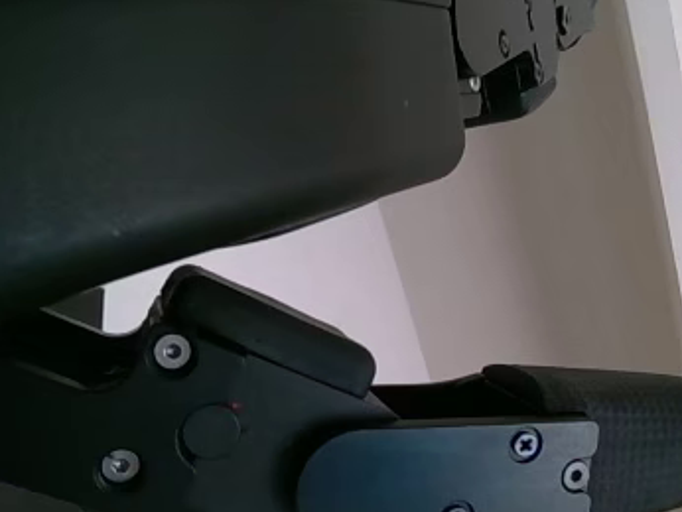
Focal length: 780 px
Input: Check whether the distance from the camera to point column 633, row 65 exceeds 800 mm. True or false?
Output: false
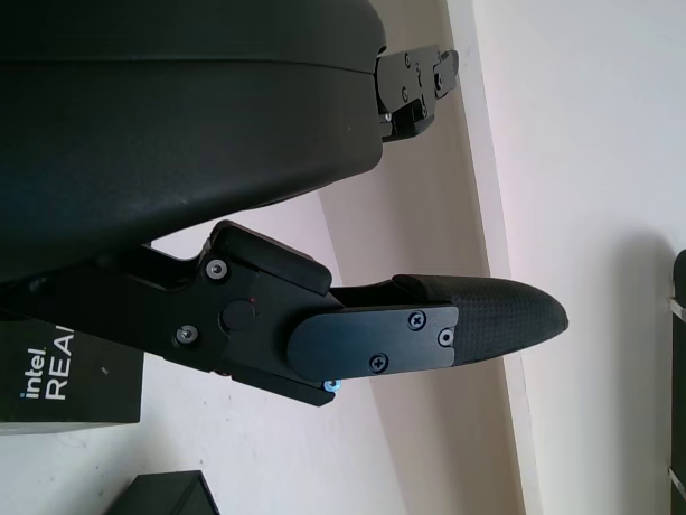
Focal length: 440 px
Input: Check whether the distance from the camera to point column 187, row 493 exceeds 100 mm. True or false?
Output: true
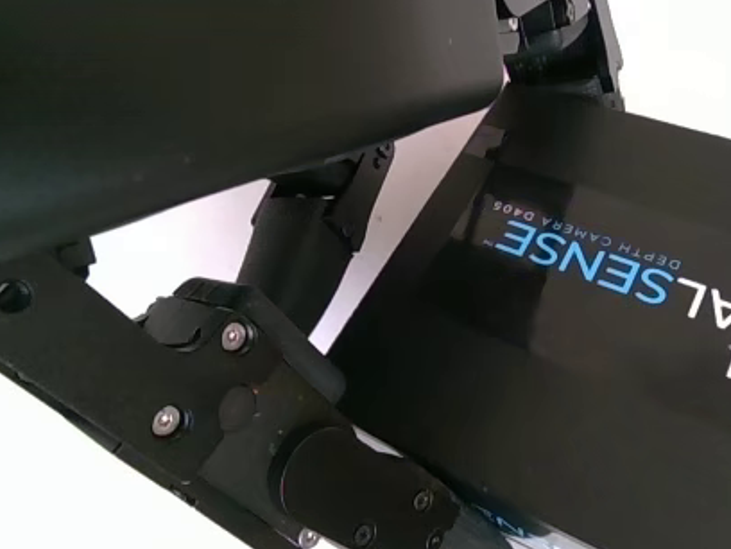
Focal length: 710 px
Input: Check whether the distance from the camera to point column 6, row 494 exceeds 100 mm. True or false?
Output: true
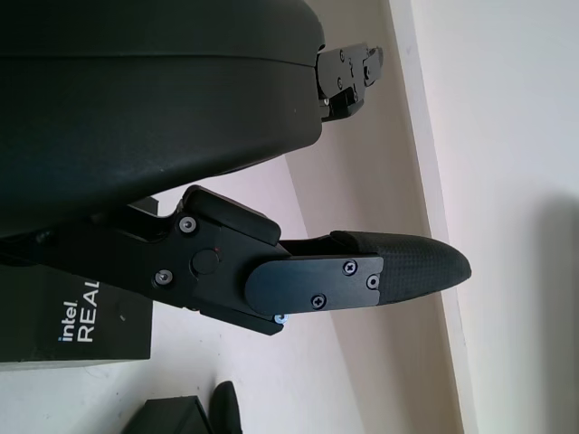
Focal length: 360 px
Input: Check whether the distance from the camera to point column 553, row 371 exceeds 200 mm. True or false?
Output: true
